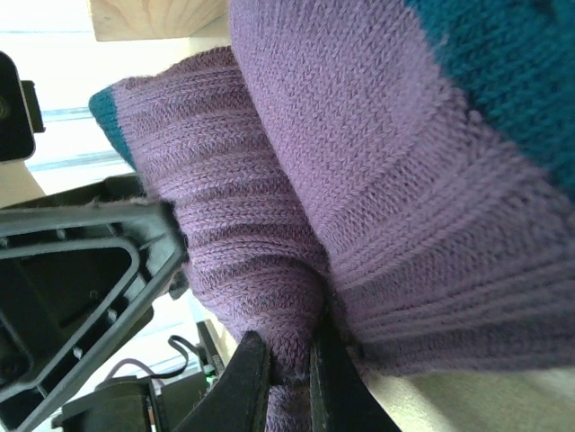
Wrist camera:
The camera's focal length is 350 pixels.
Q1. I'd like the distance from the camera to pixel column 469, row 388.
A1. ~6.9 cm.

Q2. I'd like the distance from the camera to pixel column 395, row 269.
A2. ~7.0 cm.

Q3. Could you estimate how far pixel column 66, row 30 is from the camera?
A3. ~47.3 cm.

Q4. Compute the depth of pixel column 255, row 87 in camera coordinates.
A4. ~8.0 cm.

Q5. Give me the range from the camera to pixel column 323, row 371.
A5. ~6.4 cm.

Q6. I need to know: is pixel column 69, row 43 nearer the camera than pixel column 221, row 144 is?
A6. Nope.

